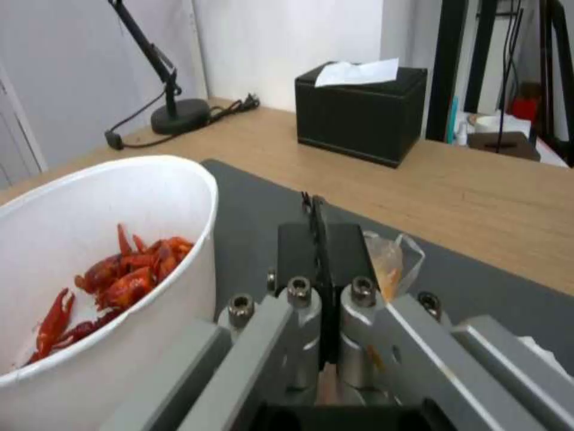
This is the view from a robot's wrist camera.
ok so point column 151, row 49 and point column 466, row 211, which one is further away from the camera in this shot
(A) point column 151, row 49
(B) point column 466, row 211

A

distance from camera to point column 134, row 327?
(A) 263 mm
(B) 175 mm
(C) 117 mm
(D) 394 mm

B

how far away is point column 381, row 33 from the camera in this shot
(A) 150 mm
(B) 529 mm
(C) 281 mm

B

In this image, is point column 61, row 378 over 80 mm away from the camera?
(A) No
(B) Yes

B

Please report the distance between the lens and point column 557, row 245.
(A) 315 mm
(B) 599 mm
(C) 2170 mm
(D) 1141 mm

A

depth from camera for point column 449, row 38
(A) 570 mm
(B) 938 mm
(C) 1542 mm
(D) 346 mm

A

